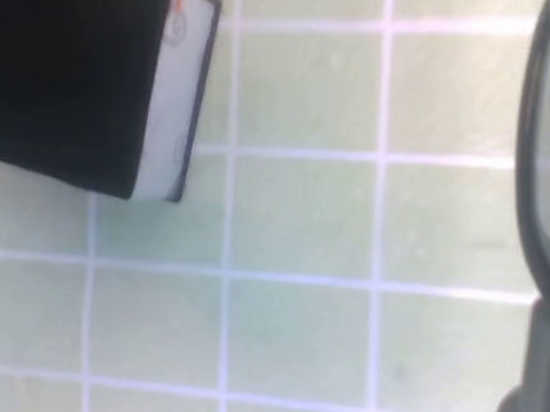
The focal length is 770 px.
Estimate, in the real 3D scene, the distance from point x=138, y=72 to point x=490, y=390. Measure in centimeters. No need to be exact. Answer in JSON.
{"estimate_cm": 14}
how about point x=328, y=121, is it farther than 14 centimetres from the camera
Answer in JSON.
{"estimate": true}
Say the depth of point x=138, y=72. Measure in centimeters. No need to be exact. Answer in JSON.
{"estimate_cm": 22}
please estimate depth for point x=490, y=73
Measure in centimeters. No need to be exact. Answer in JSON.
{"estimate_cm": 22}
